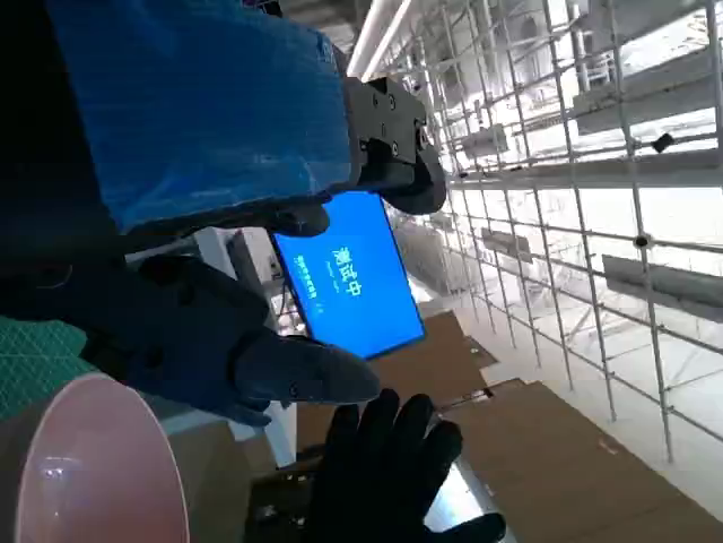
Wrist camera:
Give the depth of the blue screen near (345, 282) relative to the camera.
138.4 cm.
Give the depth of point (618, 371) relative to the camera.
353.8 cm.
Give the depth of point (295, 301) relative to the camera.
138.7 cm.
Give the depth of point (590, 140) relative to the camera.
321.6 cm.
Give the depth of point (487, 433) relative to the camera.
325.0 cm.
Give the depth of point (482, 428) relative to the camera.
332.5 cm.
